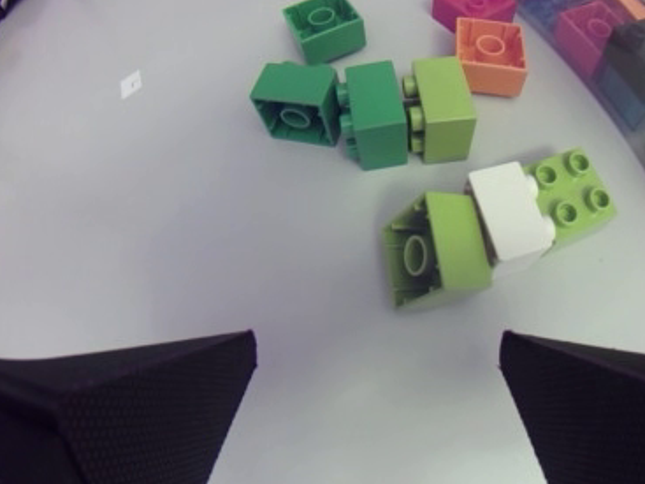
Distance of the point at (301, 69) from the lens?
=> Approximately 0.151 meters
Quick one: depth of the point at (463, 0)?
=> Approximately 0.165 meters
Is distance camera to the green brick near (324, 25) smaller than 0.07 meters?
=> No
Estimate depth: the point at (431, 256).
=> Approximately 0.123 meters
